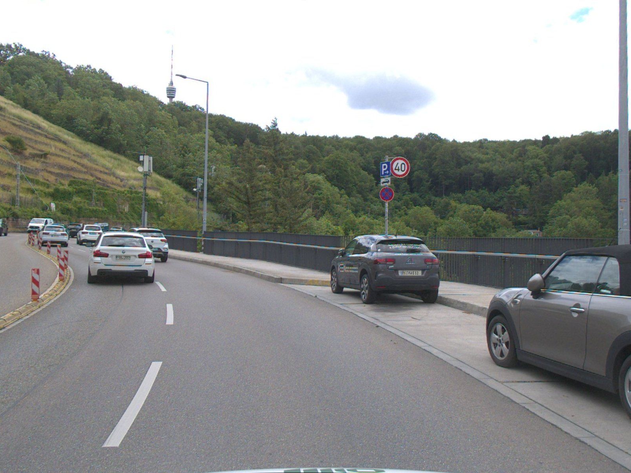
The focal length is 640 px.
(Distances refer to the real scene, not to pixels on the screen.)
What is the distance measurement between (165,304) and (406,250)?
17.5 ft

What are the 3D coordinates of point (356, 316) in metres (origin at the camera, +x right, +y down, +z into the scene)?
(0.76, 1.42, 11.94)

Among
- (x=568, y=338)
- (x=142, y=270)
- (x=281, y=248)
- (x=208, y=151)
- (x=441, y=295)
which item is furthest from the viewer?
(x=208, y=151)

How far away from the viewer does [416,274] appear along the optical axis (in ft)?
46.0

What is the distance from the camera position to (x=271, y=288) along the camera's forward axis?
17696 millimetres

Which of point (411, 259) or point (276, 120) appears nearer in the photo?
point (411, 259)

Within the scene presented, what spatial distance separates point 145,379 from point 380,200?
42.8 ft

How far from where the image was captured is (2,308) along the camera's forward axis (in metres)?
12.5

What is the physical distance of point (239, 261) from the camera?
28.6 m

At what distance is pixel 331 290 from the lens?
17.4 meters

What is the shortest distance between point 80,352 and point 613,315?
6172 mm

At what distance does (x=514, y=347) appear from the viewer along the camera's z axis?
7501mm

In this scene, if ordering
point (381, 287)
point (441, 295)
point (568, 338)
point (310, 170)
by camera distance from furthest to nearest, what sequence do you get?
point (310, 170) → point (441, 295) → point (381, 287) → point (568, 338)

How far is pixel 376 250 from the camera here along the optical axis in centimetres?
1419

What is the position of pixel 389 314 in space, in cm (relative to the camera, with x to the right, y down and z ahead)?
(144, 144, 1241)

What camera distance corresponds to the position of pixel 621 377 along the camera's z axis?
5570mm

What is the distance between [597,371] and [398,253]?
8.14 metres

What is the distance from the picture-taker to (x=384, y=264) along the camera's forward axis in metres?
13.9

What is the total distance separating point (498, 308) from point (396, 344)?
1.62 m

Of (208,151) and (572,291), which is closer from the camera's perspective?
(572,291)

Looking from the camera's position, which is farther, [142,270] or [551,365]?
[142,270]

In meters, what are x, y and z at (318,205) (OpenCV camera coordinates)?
(0.24, -2.22, 48.33)

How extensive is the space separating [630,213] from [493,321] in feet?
21.9
